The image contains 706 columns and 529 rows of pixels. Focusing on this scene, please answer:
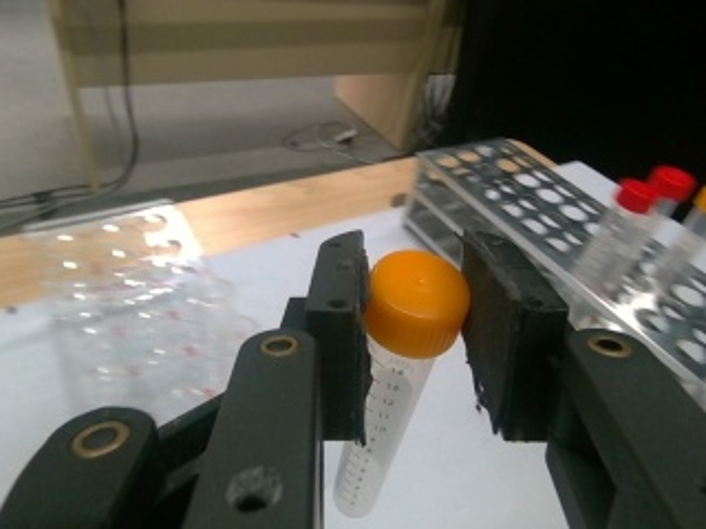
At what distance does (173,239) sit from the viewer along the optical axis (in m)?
0.27

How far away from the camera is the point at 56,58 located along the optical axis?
2.22 meters

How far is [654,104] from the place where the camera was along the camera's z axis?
1013 millimetres

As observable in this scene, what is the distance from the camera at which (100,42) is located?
1.23m

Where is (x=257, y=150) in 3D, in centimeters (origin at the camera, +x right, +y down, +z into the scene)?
(-36.5, -43.4, 183.9)

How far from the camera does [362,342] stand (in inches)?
3.36

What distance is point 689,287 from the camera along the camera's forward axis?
11.84 inches

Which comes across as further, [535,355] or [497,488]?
[497,488]

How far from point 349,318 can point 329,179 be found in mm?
444

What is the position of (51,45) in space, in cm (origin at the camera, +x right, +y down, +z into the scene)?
(-145.2, -106.0, 232.8)

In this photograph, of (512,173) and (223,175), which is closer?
(512,173)

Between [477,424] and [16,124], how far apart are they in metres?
2.04

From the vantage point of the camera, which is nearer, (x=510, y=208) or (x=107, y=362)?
(x=107, y=362)

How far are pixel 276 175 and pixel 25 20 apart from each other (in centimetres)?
187.6

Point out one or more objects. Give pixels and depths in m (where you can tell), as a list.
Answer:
- clear rack (133, 303)
- orange-capped tube (398, 364): 0.105 m

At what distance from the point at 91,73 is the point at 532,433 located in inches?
59.10

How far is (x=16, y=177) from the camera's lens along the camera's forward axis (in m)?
1.51

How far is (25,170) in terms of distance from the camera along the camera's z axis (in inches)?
60.85
